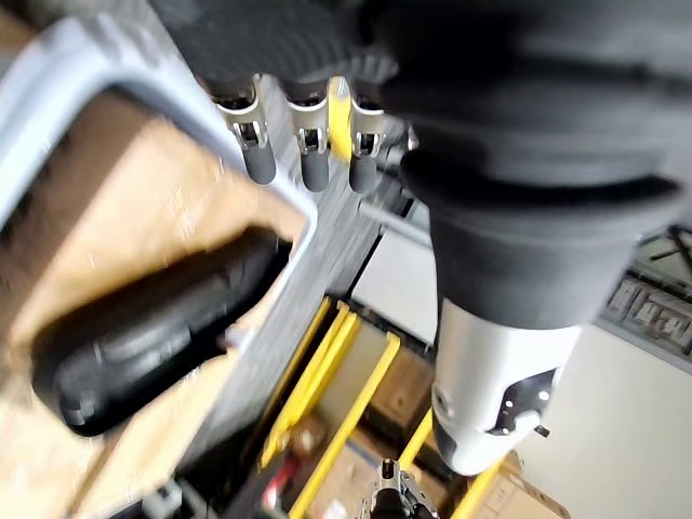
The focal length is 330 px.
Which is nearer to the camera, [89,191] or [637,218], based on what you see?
[637,218]

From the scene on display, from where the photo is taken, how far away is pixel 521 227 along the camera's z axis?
65 mm

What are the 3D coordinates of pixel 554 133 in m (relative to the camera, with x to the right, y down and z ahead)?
(0.032, -0.022, 0.053)

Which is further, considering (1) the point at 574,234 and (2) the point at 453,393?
(2) the point at 453,393

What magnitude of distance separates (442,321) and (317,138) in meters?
0.10

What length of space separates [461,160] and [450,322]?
0.05m

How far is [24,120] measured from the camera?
208 mm

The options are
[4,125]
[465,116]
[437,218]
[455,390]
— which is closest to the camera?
[465,116]

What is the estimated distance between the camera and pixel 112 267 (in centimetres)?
27.5

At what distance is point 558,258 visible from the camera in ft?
0.23

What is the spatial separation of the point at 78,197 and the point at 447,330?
0.912ft

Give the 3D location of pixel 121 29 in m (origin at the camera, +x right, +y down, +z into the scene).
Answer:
(-0.165, -0.169, 0.230)

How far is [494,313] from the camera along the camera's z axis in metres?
0.08

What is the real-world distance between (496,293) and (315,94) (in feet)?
0.31

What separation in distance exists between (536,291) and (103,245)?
30.5 cm

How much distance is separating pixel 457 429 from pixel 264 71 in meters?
0.13

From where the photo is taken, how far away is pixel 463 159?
0.07 m

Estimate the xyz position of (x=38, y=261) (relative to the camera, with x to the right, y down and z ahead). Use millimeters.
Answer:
(-229, -6, 236)

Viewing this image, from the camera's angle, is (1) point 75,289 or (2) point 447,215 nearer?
(2) point 447,215

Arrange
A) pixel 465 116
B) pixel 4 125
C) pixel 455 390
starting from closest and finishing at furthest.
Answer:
1. pixel 465 116
2. pixel 455 390
3. pixel 4 125

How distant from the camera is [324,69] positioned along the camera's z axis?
77 millimetres

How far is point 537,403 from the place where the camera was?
0.11m

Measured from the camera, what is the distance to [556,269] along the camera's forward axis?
7.1 centimetres
